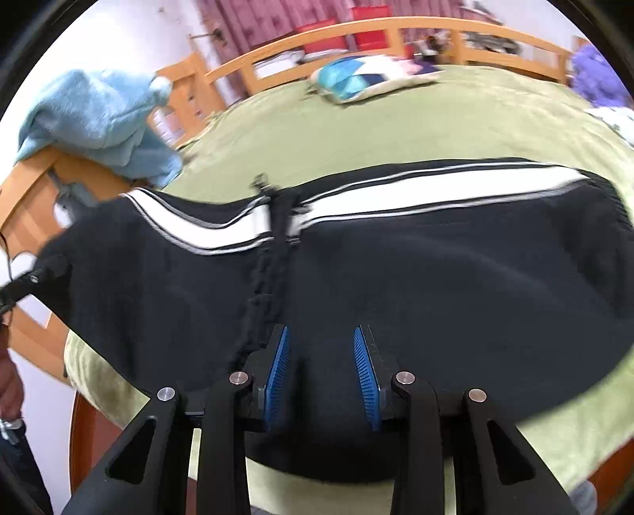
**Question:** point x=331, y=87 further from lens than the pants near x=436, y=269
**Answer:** yes

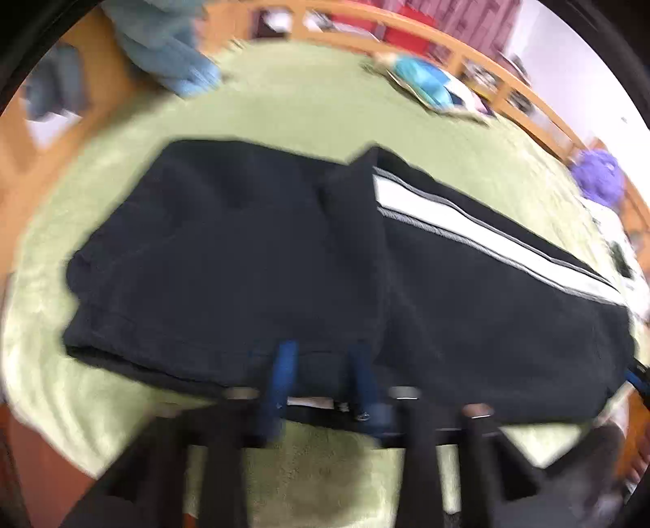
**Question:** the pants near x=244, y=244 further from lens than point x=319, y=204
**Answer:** no

